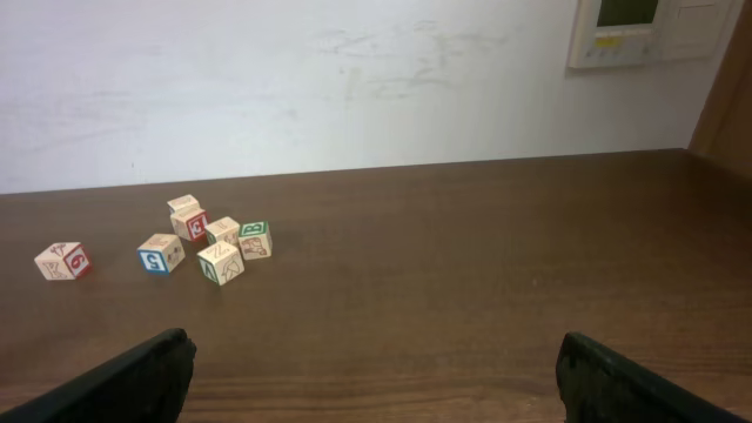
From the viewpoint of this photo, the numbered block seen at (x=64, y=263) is 40 cm away.
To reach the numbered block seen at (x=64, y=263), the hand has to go left.
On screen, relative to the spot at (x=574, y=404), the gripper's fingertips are higher.
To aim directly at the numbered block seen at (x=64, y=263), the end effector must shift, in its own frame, down.
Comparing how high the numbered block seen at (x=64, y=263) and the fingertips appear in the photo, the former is higher.
